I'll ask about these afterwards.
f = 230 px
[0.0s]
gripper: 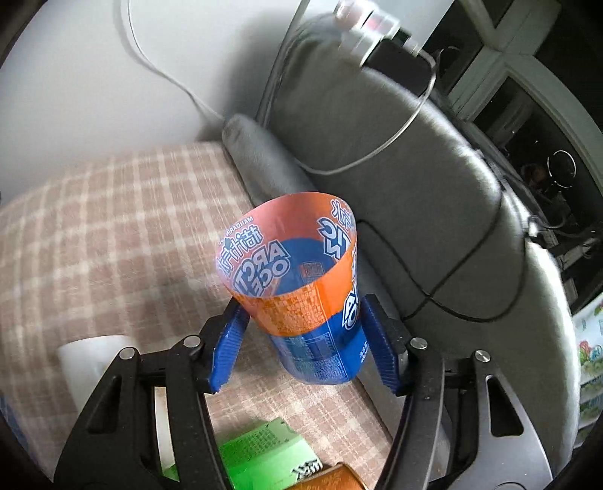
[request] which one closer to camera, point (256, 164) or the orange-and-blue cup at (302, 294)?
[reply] orange-and-blue cup at (302, 294)
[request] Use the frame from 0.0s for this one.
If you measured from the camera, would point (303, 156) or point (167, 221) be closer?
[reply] point (167, 221)
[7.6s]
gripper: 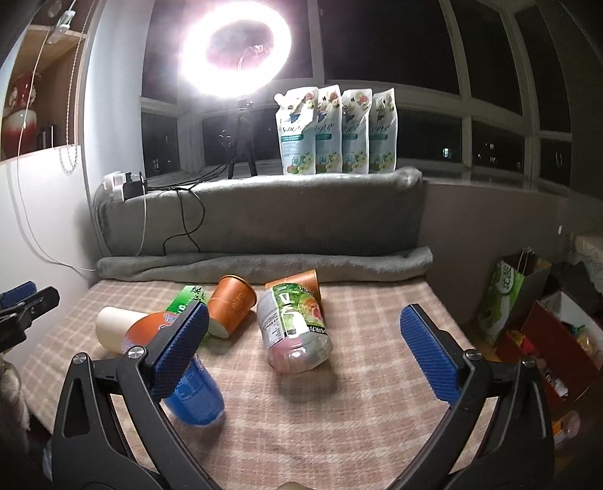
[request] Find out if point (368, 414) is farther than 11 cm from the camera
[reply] yep
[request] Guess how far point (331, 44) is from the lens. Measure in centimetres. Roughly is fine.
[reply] 92
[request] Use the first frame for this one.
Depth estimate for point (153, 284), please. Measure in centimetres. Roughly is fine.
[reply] 19
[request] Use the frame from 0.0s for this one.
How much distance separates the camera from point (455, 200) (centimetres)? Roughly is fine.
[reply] 14
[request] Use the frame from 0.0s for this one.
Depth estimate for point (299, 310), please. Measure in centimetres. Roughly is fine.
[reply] 8
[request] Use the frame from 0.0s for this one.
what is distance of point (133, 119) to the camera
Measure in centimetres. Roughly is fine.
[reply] 25
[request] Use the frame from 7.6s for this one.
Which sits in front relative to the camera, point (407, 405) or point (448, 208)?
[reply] point (407, 405)
